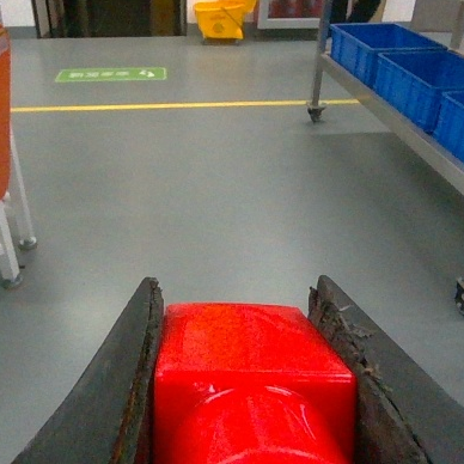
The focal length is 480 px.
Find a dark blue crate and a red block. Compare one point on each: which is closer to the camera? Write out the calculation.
Dark blue crate: at (356, 42), depth: about 212.4 cm
Red block: at (242, 349), depth: about 7.9 cm
Compare the depths: 7.9 < 212.4
Closer to the camera: red block
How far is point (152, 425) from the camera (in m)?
0.062
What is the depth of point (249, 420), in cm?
6.6
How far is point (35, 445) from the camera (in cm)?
6.1
